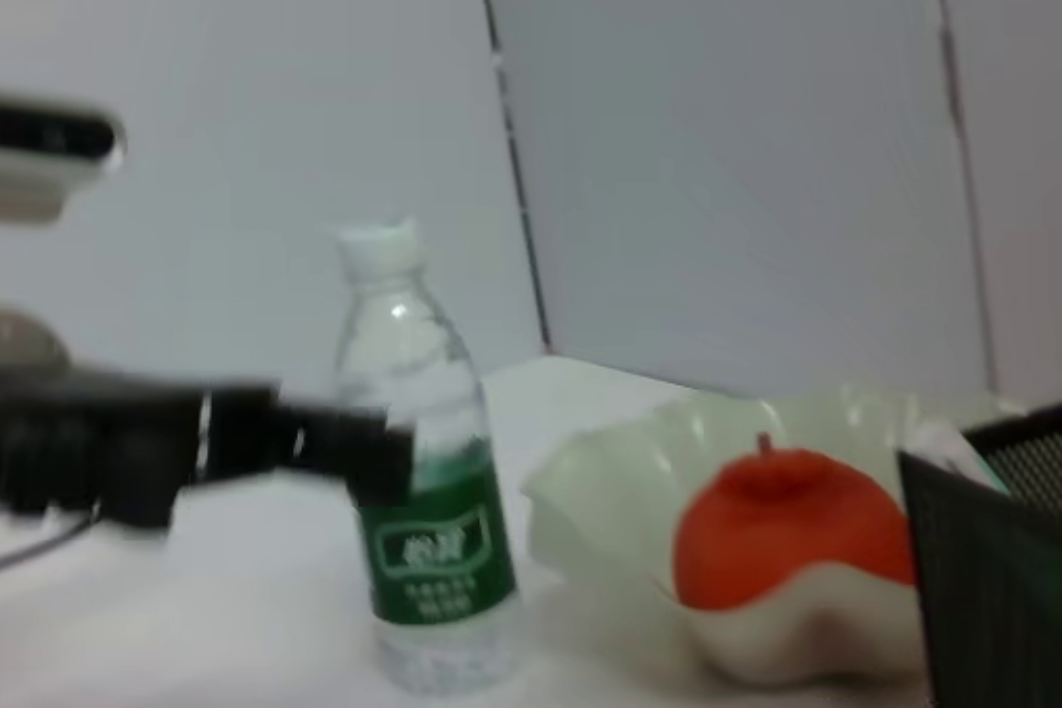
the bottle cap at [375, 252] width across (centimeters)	2.1
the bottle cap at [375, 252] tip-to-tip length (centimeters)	3.0
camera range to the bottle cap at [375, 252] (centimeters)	48.3
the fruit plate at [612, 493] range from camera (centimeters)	56.6
